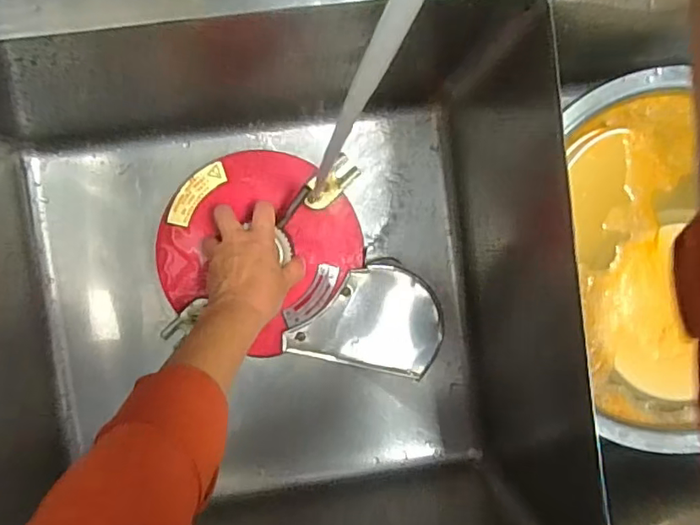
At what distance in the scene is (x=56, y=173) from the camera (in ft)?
2.103

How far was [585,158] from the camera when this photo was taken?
592 millimetres

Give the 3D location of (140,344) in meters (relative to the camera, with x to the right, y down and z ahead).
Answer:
(-0.254, 0.100, 0.674)

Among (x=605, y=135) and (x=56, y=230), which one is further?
(x=56, y=230)

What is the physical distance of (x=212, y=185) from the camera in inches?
23.08

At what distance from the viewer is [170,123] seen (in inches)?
25.31

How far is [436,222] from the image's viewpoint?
0.685 m

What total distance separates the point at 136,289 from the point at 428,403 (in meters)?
0.387

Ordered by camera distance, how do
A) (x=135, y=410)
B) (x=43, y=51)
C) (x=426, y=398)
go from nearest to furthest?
(x=135, y=410) < (x=43, y=51) < (x=426, y=398)

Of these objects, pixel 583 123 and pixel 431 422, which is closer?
pixel 583 123

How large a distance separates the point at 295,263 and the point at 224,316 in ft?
0.433

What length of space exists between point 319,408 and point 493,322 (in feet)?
0.809

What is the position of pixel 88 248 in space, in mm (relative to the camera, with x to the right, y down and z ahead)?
(-311, -17, 660)

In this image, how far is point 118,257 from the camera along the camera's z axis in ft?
2.196

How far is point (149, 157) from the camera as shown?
2.158 ft

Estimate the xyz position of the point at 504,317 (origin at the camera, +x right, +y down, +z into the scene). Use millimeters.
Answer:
(183, 65, 655)

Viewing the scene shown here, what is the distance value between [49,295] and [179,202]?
0.688 ft

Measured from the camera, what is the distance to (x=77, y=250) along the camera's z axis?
0.656 m

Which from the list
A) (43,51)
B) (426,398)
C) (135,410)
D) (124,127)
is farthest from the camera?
(426,398)

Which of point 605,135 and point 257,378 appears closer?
point 605,135

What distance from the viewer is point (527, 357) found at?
2.087 feet

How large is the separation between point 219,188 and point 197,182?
0.079ft

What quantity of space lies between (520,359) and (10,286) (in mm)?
576
